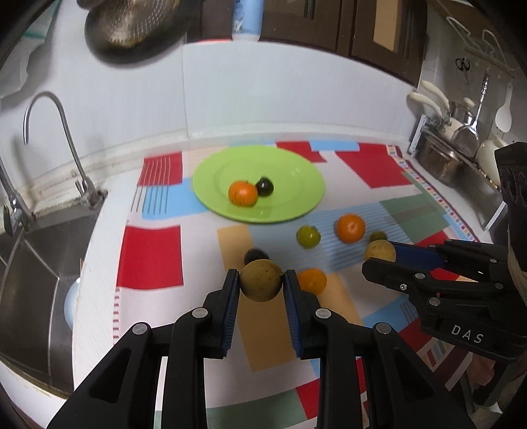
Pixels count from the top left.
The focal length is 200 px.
- breadth of the yellowish-brown fruit at <260, 280>: 0.9 inches
- which farther the yellowish-brown fruit at <260, 280> or the curved chrome tap at <92, 197>: The curved chrome tap
- viewer distance to the green plate at <297, 181>: 13.5 inches
- est. distance the curved chrome tap at <92, 197> to the yellowish-brown fruit at <260, 280>: 15.4 inches
